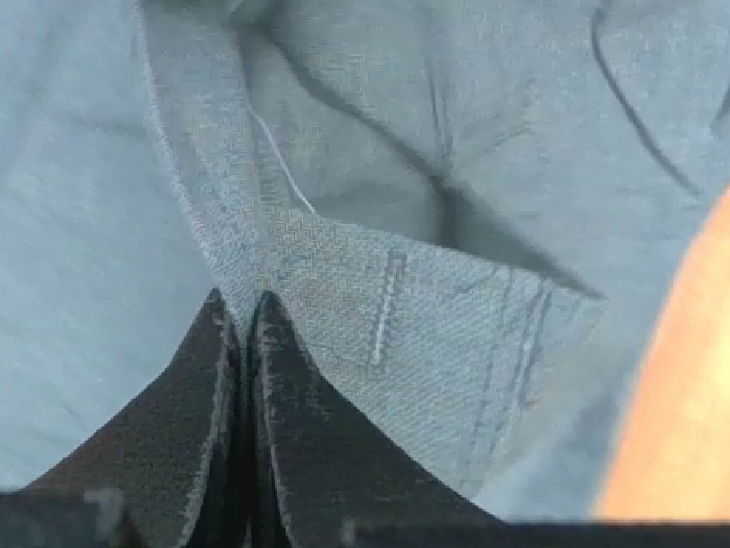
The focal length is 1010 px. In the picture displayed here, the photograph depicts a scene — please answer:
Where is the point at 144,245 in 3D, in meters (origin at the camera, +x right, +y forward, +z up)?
(-0.074, 0.332, 0.010)

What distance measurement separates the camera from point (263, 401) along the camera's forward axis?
0.333 feet

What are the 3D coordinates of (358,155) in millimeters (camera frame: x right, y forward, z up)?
(-3, 307, 36)

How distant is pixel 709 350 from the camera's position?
0.322 m

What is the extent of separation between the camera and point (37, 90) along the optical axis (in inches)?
13.45

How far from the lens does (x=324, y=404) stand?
102 mm

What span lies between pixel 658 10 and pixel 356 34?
9.5cm

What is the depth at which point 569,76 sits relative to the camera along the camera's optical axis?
0.316 m

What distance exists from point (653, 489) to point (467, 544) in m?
0.301

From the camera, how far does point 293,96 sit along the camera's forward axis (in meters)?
0.300

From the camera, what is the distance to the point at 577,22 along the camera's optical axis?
1.032ft

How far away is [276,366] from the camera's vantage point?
0.367 ft

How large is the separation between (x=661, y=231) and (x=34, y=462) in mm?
215

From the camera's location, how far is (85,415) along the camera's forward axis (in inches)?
12.95

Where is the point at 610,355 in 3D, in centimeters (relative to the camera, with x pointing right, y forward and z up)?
(7.3, 31.9, -2.4)
